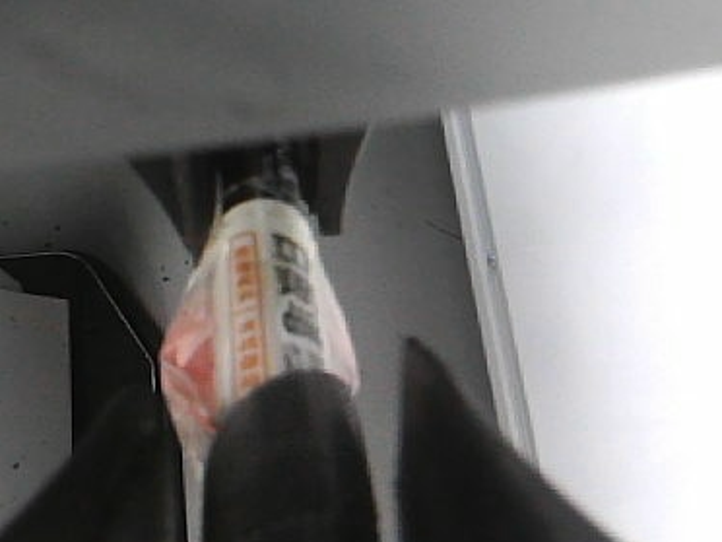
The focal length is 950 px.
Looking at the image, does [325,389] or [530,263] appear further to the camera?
[530,263]

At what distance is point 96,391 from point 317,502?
89.6 cm

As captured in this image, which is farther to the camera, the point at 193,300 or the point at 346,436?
the point at 193,300

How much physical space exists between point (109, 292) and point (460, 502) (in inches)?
38.21

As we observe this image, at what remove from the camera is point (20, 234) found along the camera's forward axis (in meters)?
1.165

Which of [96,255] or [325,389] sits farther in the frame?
[96,255]

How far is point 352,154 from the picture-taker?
0.528ft

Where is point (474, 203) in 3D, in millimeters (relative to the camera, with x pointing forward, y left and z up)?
(477, -56, 34)

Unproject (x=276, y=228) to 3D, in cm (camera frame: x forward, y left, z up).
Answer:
(14.7, 1.3, 0.7)

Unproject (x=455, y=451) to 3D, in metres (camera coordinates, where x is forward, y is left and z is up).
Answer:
(0.116, -0.011, -0.021)

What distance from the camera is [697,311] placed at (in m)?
0.385

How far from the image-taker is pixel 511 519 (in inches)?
4.06

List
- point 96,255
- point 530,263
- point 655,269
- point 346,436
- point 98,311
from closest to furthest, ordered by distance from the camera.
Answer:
point 346,436, point 655,269, point 530,263, point 98,311, point 96,255

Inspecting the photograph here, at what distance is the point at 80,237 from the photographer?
3.861 feet

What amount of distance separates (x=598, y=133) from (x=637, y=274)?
0.210 feet

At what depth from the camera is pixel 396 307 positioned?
3.930 feet

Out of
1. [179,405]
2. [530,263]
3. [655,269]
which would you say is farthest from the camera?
[530,263]

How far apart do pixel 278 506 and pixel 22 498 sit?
31 millimetres

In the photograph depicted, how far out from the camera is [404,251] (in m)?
1.217

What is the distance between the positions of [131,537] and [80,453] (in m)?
0.071

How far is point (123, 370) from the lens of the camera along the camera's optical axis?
1.008 meters

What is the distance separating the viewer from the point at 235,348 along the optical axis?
0.432 feet
